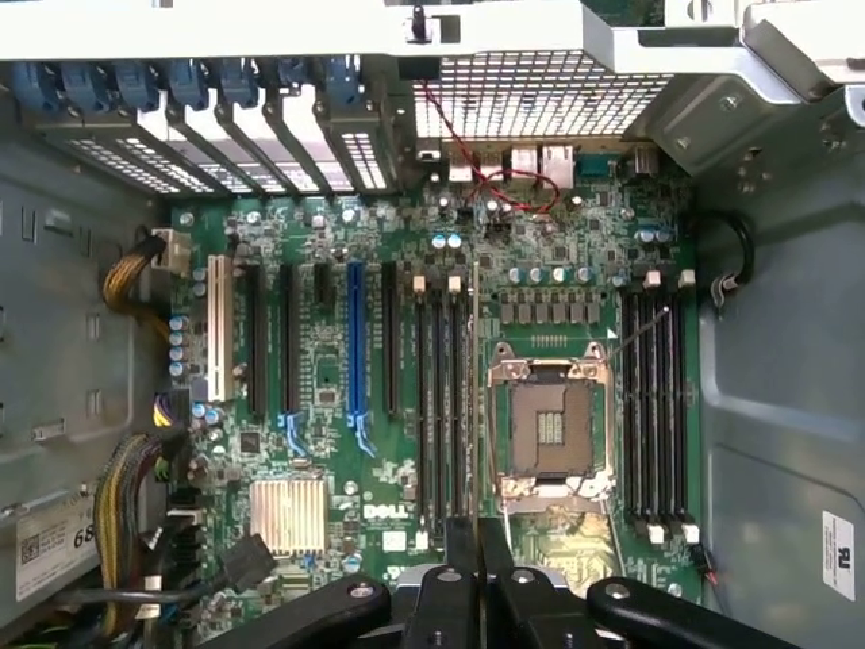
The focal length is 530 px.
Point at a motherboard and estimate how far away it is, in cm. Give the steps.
Location: (403, 364)
Edge pixels: (191, 411), (698, 373)
Size in the image = sqrt((698 - 191)^2 + (411 - 373)^2) = 508 px
True size: about 30.7 cm
Depth = focal length * true size / size in the image = 530 * 30.7 / 508 = 32.0 cm
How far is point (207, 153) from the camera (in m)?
0.253
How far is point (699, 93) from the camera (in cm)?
22.2
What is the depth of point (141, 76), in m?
0.202
